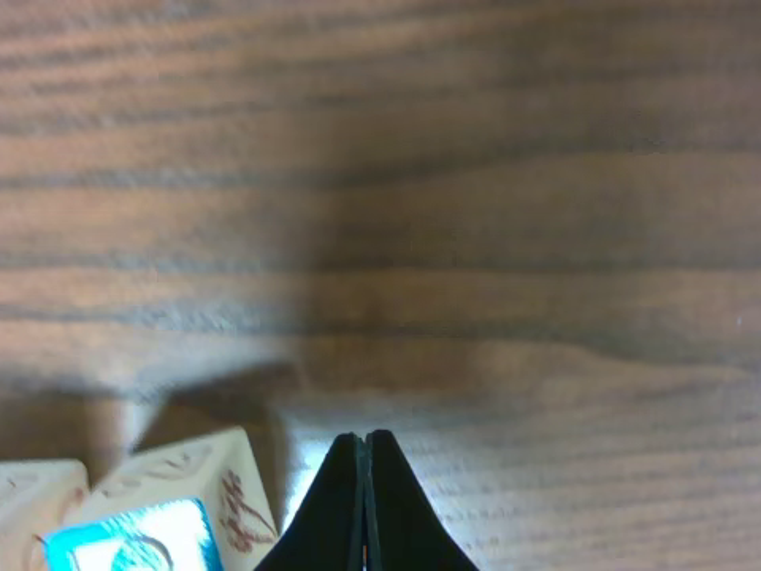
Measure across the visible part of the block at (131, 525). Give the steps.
True span: about 4.1 cm
Endpoints: (47, 546), (264, 494)
Apparent span = sqrt((264 - 47)^2 + (546 - 494)^2) = 223 px
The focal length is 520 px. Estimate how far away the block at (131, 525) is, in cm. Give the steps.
Depth = focal length * true span / apparent span = 520 * 4.1 / 223 = 9.6 cm
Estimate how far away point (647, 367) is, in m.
0.110
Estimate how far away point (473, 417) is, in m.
0.113
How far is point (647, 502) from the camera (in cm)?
11.3
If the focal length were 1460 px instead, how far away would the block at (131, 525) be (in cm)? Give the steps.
Depth = focal length * true span / apparent span = 1460 * 4.1 / 223 = 26.8 cm
